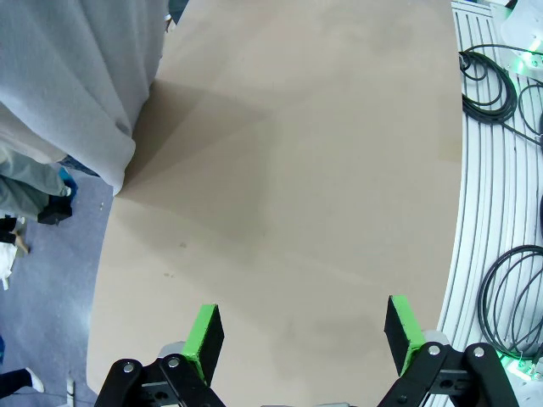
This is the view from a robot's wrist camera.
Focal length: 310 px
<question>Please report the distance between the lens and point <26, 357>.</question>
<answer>1663 mm.</answer>
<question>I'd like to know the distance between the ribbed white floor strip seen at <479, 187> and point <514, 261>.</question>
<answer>162 mm.</answer>
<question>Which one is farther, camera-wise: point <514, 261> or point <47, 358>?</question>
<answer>Point <47, 358>.</answer>
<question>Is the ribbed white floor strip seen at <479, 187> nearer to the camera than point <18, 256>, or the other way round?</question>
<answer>The ribbed white floor strip seen at <479, 187>.</answer>
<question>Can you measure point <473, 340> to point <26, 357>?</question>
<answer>2805 mm.</answer>
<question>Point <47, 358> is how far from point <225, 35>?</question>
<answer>2331 mm.</answer>
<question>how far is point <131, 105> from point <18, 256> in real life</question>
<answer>2302 mm.</answer>
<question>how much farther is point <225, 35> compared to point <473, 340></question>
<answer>108 mm.</answer>
